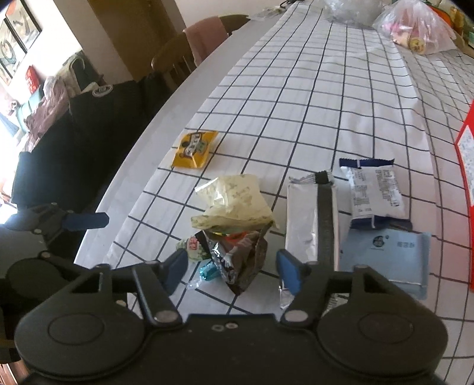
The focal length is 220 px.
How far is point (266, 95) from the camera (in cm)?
31.0
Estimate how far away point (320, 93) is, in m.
0.284
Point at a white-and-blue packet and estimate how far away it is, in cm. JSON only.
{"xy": [374, 192], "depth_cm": 17.4}
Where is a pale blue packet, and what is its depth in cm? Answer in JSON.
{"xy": [385, 254], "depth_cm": 14.7}
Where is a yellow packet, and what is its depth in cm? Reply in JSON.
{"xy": [194, 147], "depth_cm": 25.6}
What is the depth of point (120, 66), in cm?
156.2
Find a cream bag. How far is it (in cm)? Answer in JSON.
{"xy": [233, 198], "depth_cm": 17.4}
